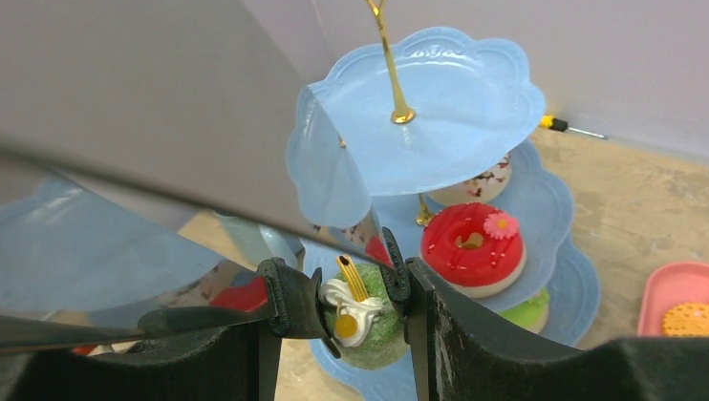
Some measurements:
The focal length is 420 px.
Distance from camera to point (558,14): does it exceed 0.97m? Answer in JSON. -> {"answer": false}
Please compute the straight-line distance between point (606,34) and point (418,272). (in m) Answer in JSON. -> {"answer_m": 0.42}
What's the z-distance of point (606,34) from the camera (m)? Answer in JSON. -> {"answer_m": 0.42}
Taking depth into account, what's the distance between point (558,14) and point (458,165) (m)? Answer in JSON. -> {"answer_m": 0.34}
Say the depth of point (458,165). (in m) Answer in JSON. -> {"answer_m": 0.20}
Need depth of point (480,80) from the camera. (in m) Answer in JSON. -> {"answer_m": 0.25}
